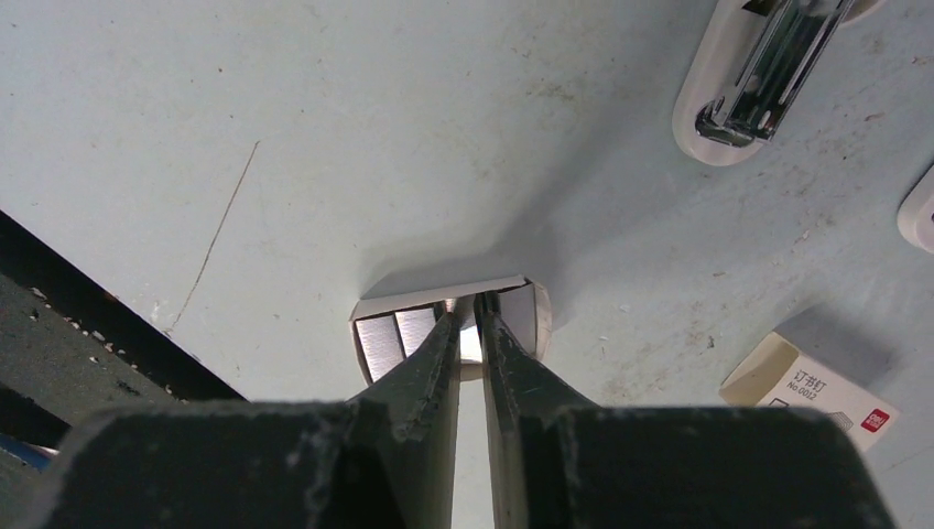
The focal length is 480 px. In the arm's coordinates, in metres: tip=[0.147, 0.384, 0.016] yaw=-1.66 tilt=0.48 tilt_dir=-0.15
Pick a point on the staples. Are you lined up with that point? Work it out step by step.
Staples: at (390, 336)
Spot straight below the gripper: (467, 305)
Offset right in the image ≈ -0.025 m
Offset up in the image ≈ -0.005 m
Image right, in the arm's axes = (cos(yaw), sin(yaw)) = (cos(-1.66), sin(-1.66)) = (-0.089, -0.996)
Image up, in the arm's axes = (-sin(yaw), cos(yaw)) = (0.996, -0.089)
Move = offset right × image right + offset up × image up = -0.025 × (-0.089, -0.996) + (-0.005) × (0.996, -0.089) = (-0.003, 0.025) m
Target = tip + move = (0.147, 0.384) + (-0.003, 0.025) = (0.144, 0.409) m
Distance to move = √((-0.003)² + 0.025²) = 0.025 m
Lined up (within 0.02 m)? 0.025 ≥ 0.02, so no
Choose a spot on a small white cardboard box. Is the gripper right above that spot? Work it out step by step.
Small white cardboard box: at (814, 391)
Spot straight below the gripper: (467, 305)
Offset right in the image ≈ 0.119 m
Offset up in the image ≈ -0.031 m
Image right, in the arm's axes = (cos(yaw), sin(yaw)) = (cos(-1.66), sin(-1.66)) = (-0.089, -0.996)
Image up, in the arm's axes = (-sin(yaw), cos(yaw)) = (0.996, -0.089)
Move = offset right × image right + offset up × image up = 0.119 × (-0.089, -0.996) + (-0.031) × (0.996, -0.089) = (-0.041, -0.116) m
Target = tip + move = (0.147, 0.384) + (-0.041, -0.116) = (0.106, 0.268) m
Distance to move = √((-0.041)² + (-0.116)²) = 0.123 m
Lined up (within 0.02 m)? 0.123 ≥ 0.02, so no
